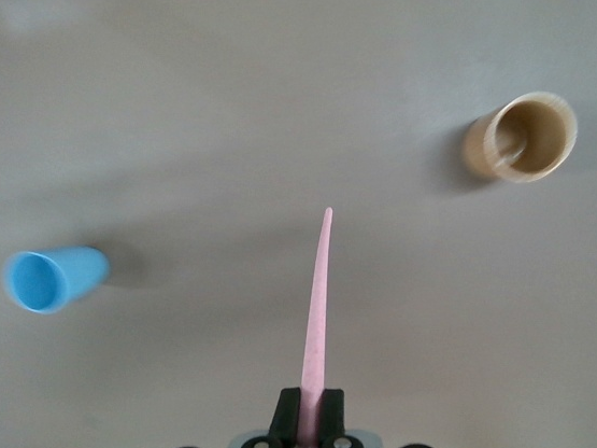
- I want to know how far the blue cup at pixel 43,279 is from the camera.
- Around 0.555 m
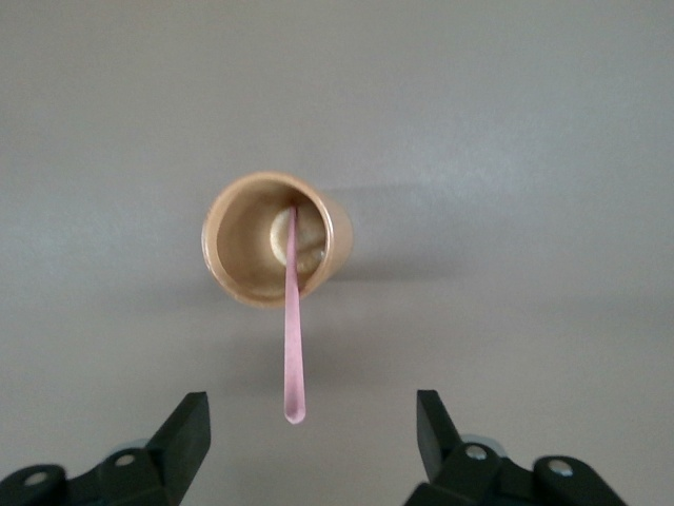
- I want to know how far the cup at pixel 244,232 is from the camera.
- Around 0.315 m
